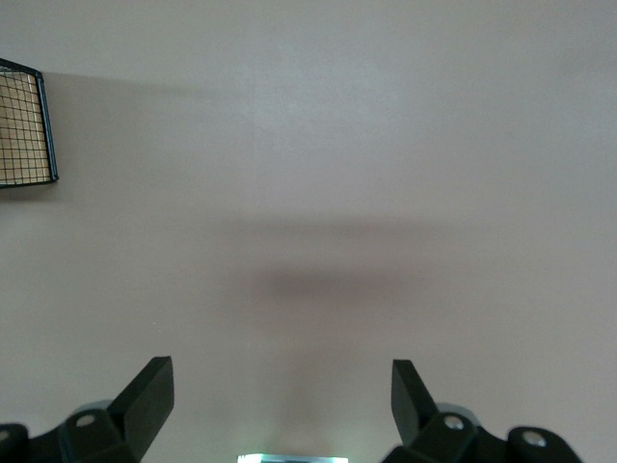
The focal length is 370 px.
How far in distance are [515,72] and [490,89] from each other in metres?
0.039

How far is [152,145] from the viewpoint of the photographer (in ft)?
1.784

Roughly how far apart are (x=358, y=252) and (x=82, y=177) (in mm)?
430

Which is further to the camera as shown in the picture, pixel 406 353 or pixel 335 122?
pixel 406 353

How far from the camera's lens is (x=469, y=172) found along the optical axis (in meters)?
0.543

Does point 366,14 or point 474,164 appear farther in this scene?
point 474,164

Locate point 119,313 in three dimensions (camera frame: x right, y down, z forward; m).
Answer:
(-0.310, 0.131, 0.599)

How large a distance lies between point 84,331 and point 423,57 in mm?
671

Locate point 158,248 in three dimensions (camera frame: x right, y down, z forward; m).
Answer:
(-0.236, 0.024, 0.575)

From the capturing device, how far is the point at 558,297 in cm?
58.1

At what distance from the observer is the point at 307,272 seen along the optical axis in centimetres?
57.9

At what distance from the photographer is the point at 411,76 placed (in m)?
0.518

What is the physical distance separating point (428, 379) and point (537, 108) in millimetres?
446

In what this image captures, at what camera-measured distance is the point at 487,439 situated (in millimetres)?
104

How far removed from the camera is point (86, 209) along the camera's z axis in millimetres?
565

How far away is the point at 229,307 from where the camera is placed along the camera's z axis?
59.3 centimetres

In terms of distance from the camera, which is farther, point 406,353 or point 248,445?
point 248,445
